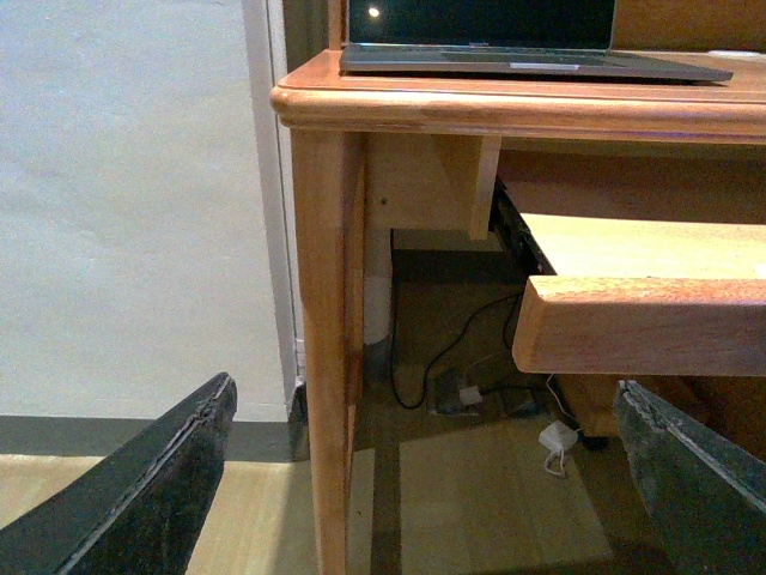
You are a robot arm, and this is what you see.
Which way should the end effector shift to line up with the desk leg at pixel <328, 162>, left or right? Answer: left
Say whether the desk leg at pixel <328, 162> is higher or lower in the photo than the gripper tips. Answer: higher
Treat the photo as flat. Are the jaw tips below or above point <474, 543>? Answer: above
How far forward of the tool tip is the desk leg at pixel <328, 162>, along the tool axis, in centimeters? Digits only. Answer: 25.9
